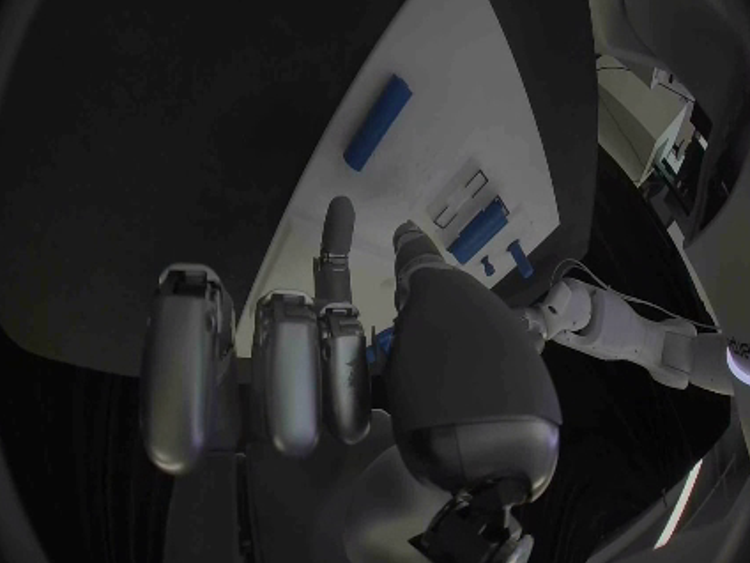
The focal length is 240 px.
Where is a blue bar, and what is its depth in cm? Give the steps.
Location: (391, 100)
Endpoints: (348, 165), (404, 81)
Apparent size = √((404 - 348)² + (165 - 81)²) = 101 px
Physical size ≈ 5.0 cm
Depth = focal length · physical size / apparent size = 240 · 5.0 / 101 = 11.9 cm
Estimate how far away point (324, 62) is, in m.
0.107
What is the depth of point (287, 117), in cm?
12.1
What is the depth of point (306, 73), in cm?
10.8
